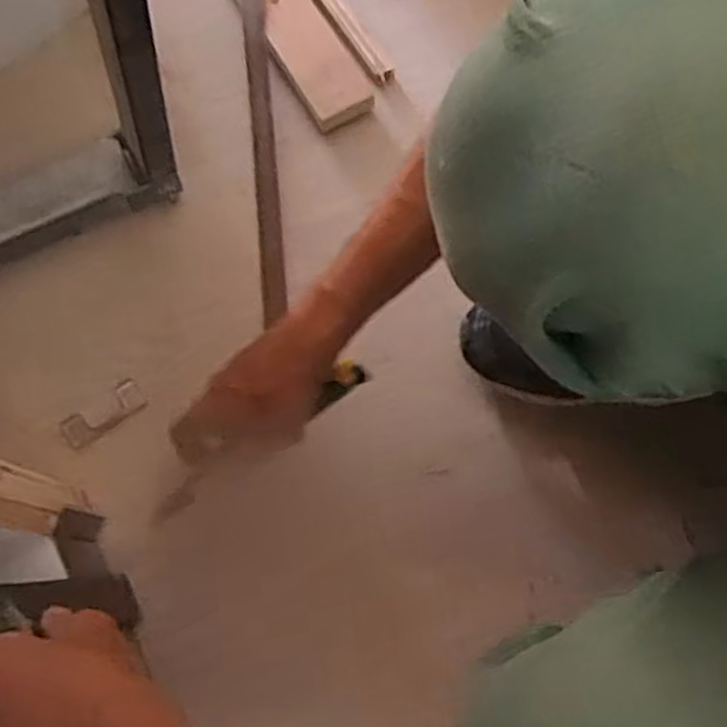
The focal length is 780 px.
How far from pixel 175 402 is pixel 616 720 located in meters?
0.46

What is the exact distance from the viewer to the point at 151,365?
0.62 metres

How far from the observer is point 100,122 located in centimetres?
73.8

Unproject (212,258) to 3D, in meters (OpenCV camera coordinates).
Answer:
(-0.124, -0.086, 0.640)

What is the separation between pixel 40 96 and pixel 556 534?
0.59 m

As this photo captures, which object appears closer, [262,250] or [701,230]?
[701,230]

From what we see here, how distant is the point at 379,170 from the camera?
2.225ft

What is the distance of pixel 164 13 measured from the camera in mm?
721

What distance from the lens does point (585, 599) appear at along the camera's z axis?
0.55m

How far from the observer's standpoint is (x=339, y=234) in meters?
0.66

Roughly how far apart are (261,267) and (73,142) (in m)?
0.25

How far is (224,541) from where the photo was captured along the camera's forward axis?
1.851ft

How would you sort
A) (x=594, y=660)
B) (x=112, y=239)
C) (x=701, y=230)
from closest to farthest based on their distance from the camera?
1. (x=701, y=230)
2. (x=594, y=660)
3. (x=112, y=239)

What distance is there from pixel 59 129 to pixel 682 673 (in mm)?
704

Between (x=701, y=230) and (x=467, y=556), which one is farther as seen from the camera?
(x=467, y=556)

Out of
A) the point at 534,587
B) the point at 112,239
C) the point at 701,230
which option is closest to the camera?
the point at 701,230

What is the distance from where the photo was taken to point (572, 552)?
56.2cm

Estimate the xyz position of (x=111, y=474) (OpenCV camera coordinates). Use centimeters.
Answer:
(-19.2, 8.4, 59.4)

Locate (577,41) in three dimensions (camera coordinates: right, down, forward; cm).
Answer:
(5.0, -7.5, 18.1)

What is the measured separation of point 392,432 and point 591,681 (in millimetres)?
371

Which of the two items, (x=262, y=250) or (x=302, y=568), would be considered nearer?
(x=302, y=568)

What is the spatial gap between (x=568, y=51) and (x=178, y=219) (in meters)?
0.50

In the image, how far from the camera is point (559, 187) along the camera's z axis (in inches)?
7.10
